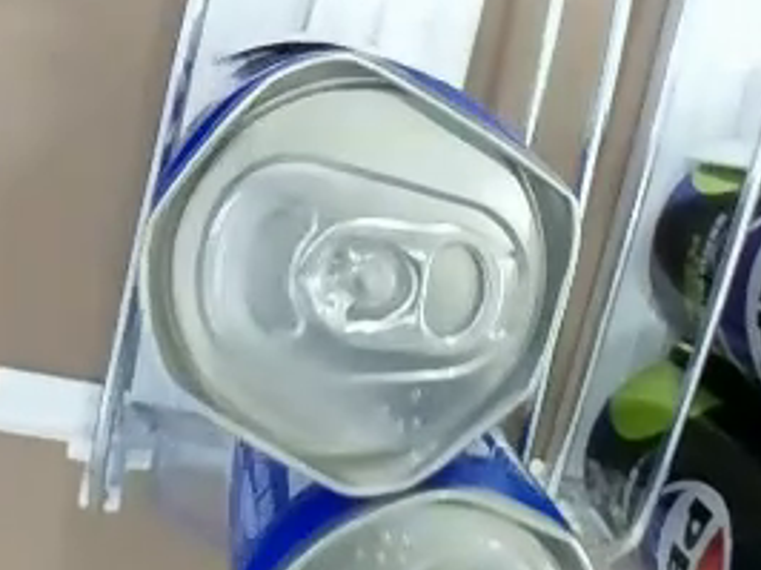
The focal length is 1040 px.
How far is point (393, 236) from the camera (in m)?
0.119
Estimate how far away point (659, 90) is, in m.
0.254
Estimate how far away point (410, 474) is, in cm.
12.7
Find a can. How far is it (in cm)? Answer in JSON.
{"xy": [356, 256], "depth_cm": 11.9}
